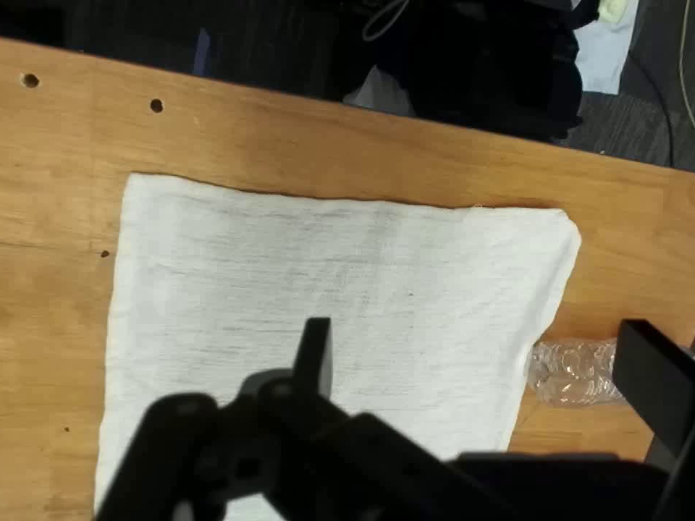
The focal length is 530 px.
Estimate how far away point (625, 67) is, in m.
1.46
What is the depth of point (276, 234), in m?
0.43
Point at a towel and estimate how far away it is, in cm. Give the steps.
Pixel: (344, 276)
Endpoints: (107, 340), (526, 376)
Span in pixels = √((526 − 107)² + (376 − 340)²) = 421 px
Real span ≈ 38.9 cm
Distance from the camera = focal length × real span ÷ span in pixels = 530 × 38.9 ÷ 421 = 49.0 cm
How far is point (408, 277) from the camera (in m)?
0.47
